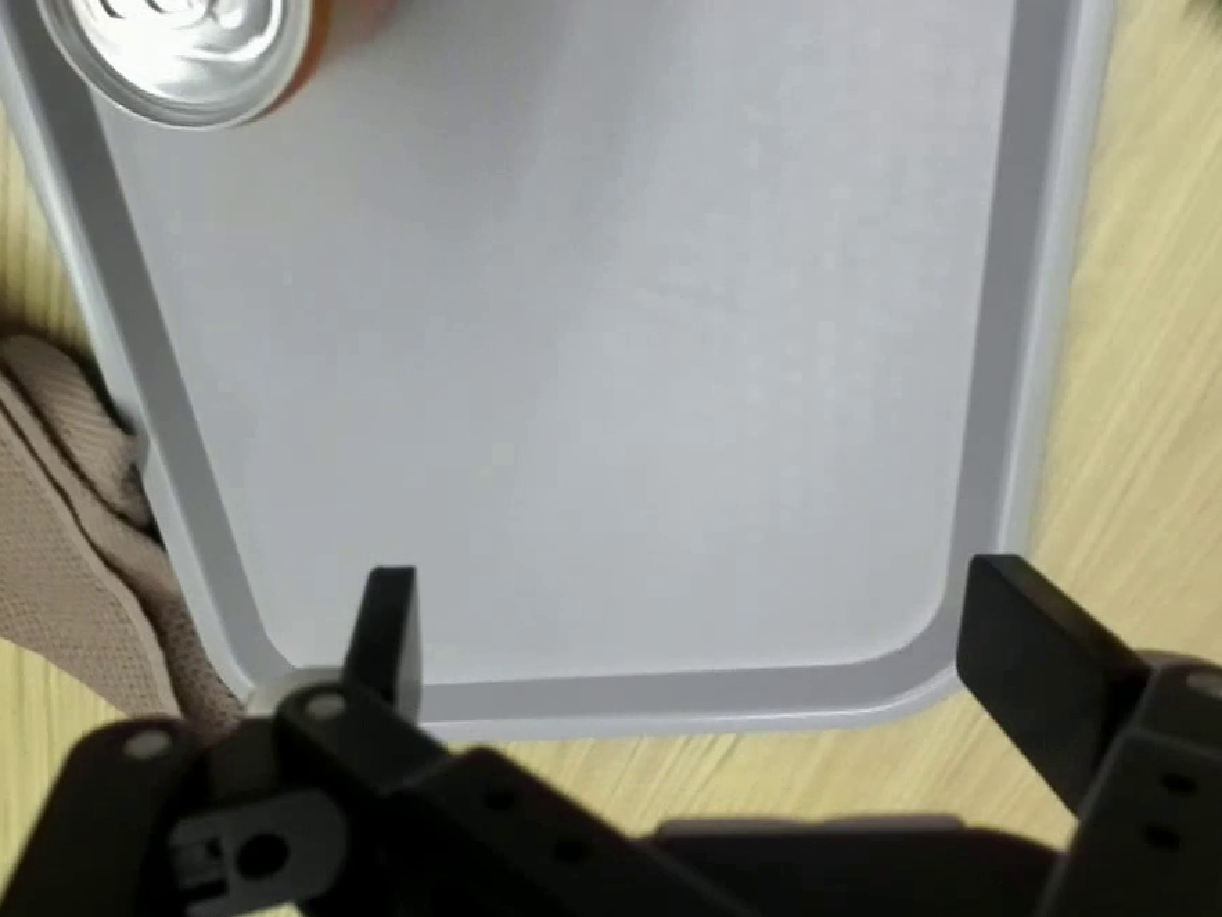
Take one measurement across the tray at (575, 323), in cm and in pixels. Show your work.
Real size ≈ 30.4 cm
Edge pixels: (101, 369), (1053, 369)
Apparent size = 1053 − 101 = 952 px
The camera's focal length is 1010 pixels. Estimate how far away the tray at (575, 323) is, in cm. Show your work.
Distance from the camera = focal length × real size / apparent size = 1010 × 30.4 / 952 = 32.3 cm
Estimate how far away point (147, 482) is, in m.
0.361
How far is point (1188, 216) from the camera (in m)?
0.303
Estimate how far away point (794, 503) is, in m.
0.362
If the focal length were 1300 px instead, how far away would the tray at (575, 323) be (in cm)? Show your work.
Distance from the camera = focal length × real size / apparent size = 1300 × 30.4 / 952 = 41.5 cm
